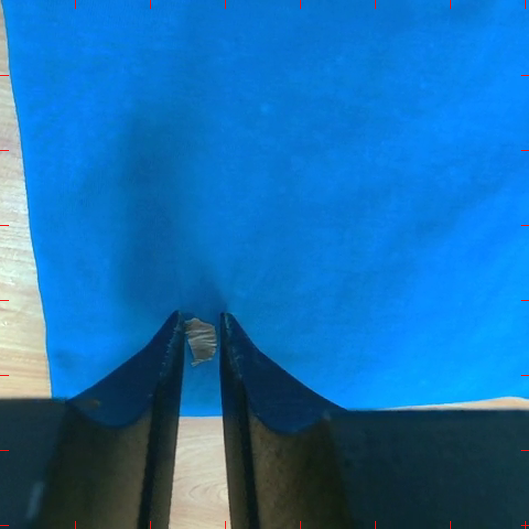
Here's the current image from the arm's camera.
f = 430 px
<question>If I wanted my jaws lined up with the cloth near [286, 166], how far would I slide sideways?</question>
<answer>Measured left/right from the fingertips, the cloth near [286, 166] sits 25 millimetres to the right.</answer>
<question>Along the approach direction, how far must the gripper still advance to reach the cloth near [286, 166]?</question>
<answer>In the pointing direction, the distance still to close between the jaws and the cloth near [286, 166] is 24 millimetres.</answer>
